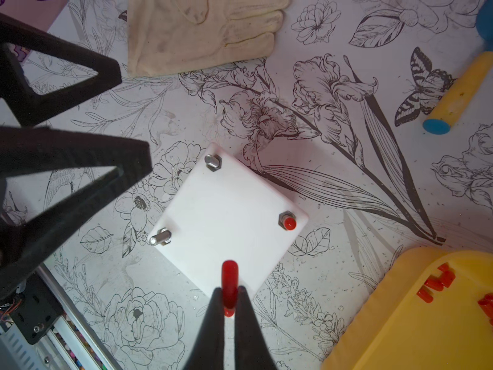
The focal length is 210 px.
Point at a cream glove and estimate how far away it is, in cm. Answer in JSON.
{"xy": [185, 35], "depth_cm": 31.3}
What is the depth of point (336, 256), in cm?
27.0
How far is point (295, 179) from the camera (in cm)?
28.3
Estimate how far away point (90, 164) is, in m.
0.077
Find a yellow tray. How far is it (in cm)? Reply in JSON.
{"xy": [403, 333], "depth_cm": 25.1}
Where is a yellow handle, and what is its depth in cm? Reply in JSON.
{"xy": [450, 108], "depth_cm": 23.5}
